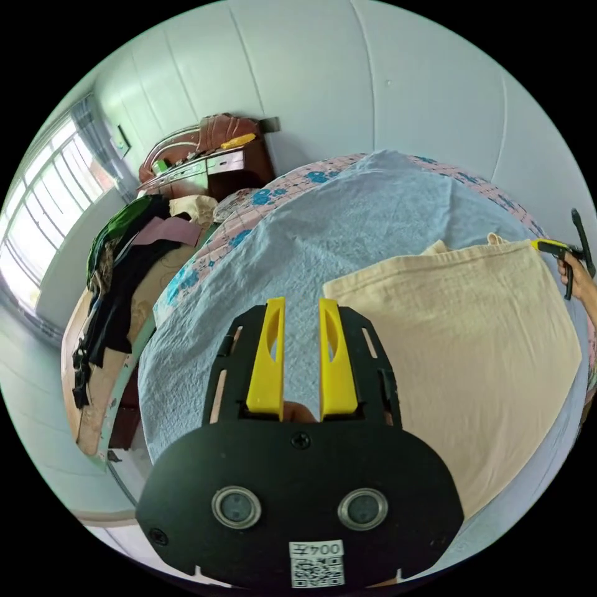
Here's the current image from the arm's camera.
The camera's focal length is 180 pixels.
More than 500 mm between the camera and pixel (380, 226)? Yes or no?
No
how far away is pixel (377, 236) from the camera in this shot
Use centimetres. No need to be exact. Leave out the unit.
26
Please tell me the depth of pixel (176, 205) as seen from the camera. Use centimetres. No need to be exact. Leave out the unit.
105
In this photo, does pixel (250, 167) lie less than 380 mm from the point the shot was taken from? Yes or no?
No
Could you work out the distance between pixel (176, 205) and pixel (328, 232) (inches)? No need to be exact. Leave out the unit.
57
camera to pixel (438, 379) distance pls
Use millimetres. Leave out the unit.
137
